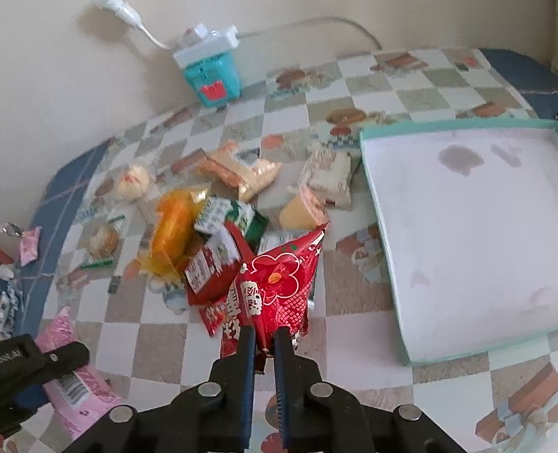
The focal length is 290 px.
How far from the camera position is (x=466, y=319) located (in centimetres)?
18.3

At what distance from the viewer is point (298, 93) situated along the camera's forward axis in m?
0.42

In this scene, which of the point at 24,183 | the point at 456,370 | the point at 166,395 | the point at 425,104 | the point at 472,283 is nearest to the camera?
the point at 456,370

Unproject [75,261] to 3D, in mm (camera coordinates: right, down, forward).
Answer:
(-329, 48, 377)

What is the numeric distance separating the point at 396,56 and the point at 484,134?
242 millimetres

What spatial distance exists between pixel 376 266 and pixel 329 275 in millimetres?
42

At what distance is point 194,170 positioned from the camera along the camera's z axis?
39.1cm

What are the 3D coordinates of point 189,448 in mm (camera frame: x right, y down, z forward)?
(-20, 51, 49)

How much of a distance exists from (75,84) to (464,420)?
32.51 inches

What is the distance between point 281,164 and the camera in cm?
32.0

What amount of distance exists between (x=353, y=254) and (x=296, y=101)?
276 mm

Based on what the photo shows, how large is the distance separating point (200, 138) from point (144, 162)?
0.12 metres

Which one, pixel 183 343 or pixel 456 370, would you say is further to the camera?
pixel 183 343

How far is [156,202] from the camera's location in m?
0.38

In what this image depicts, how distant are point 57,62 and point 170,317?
2.023ft

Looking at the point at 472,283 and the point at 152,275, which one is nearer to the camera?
the point at 472,283

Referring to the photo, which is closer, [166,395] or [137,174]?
[166,395]

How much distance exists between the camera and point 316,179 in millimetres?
284

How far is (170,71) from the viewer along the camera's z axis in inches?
19.18

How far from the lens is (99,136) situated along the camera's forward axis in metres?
0.60

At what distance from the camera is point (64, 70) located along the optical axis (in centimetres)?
43.2

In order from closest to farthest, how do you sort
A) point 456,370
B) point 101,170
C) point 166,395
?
point 456,370 → point 166,395 → point 101,170

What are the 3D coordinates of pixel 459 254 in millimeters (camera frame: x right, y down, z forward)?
(158, 20, 213)
